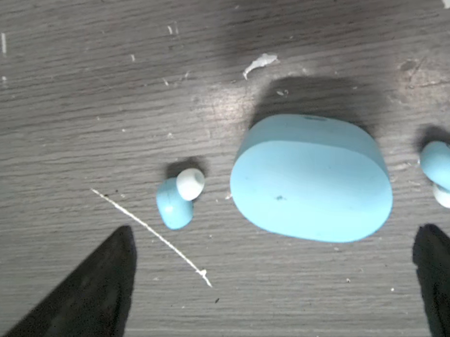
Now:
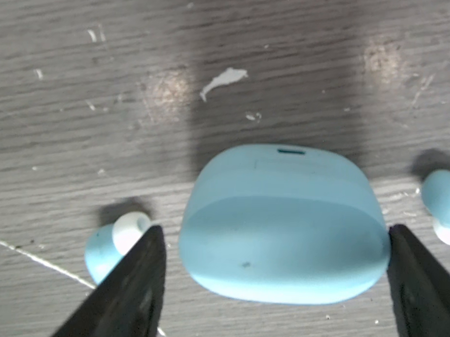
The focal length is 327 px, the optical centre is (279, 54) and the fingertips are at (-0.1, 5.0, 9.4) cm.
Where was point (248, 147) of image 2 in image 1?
[281, 115]
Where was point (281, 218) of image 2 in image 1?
[306, 162]
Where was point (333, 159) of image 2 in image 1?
[347, 125]
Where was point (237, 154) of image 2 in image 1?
[273, 119]
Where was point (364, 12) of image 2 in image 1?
[364, 10]
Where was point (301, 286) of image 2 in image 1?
[322, 220]
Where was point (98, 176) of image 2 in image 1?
[167, 138]
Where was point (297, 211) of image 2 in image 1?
[313, 157]
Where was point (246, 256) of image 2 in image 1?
[280, 190]
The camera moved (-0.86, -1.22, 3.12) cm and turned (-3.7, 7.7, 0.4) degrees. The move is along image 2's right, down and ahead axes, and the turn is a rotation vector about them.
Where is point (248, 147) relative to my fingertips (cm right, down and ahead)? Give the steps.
In image 1: (281, 115)
Lens distortion: small
Without the rotation = (281, 115) rotated by (3.7, -7.7, -0.4) degrees = (237, 94)
Disparity in y = 94 - 147 = -53 px
Pixels from centre = 94 - 54 = 40 px
Depth = (focal length * move down - pixels from centre * move ahead) / disparity = (327 * (-1.22) - 40 * 3.12) / (-53) = (-398.94 - 124.8) / (-53) = -523.74 / (-53) = 9.9 cm
Right of the camera ≈ -0.9 cm
Down from the camera ≈ 2.6 cm
From the fingertips = (right, down, depth) - fingertips = (-0.9, 2.6, 9.9) - (-0.1, 5.0, 9.4) = (-0.8, -2.4, 0.5) cm
Between the fingers? no
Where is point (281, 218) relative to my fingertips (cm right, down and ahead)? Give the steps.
In image 1: (306, 162)
Lens distortion: small
Without the rotation = (306, 162) rotated by (3.7, -7.7, -0.4) degrees = (263, 139)
Disparity in y = 139 - 218 = -79 px
Pixels from centre = 139 - 54 = 85 px
Depth = (focal length * move down - pixels from centre * move ahead) / disparity = (327 * (-1.22) - 85 * 3.12) / (-79) = (-398.94 - 265.2) / (-79) = -664.14 / (-79) = 8.4 cm
Right of the camera ≈ 0.1 cm
Down from the camera ≈ 4.0 cm
From the fingertips = (right, down, depth) - fingertips = (0.1, 4.0, 8.4) - (-0.1, 5.0, 9.4) = (0.2, -1.0, -1.0) cm
Between the fingers? maybe
